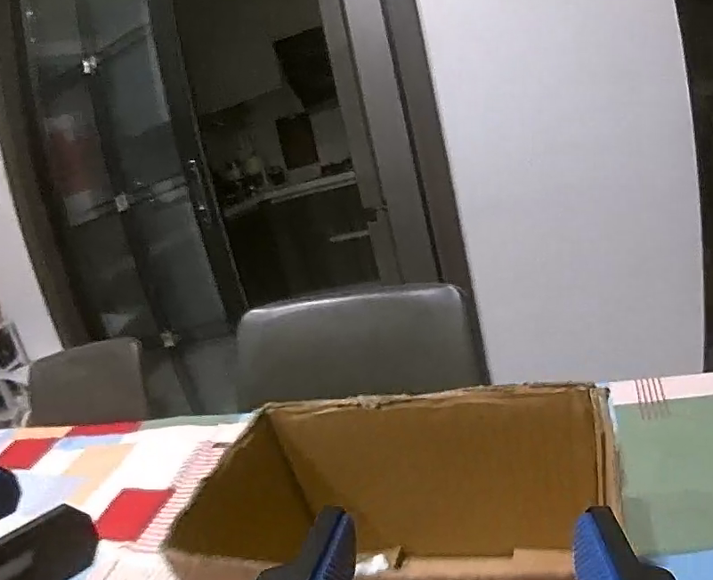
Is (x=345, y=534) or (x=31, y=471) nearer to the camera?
(x=345, y=534)

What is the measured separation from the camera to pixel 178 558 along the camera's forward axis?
0.815ft

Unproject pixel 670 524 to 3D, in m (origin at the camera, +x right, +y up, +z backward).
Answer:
(0.236, -0.176, -0.340)

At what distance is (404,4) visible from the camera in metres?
1.19

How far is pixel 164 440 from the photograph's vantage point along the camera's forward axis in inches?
28.61

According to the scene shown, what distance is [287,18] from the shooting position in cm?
336.1

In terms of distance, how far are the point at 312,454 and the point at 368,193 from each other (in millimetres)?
1336

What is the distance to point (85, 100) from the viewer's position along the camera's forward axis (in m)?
1.67

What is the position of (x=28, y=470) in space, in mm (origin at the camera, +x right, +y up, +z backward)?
(-569, -270, -771)

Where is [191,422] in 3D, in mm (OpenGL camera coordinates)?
(-243, -182, -754)

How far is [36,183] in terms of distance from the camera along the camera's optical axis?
181.3 cm

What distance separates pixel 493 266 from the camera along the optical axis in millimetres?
1337

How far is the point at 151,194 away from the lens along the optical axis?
1.71m

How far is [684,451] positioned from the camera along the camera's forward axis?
41.1 cm

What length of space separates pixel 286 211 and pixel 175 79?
82.37 inches

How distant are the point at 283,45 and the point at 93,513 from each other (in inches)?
135.05

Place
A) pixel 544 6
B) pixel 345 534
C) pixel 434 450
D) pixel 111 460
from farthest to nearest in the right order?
pixel 544 6
pixel 111 460
pixel 434 450
pixel 345 534

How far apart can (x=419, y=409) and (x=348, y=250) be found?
127.80 inches

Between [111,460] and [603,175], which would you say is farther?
[603,175]

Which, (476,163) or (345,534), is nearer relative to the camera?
(345,534)

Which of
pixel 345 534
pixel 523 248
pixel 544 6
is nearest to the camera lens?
pixel 345 534

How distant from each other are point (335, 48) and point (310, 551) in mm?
1624

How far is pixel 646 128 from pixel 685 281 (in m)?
0.40
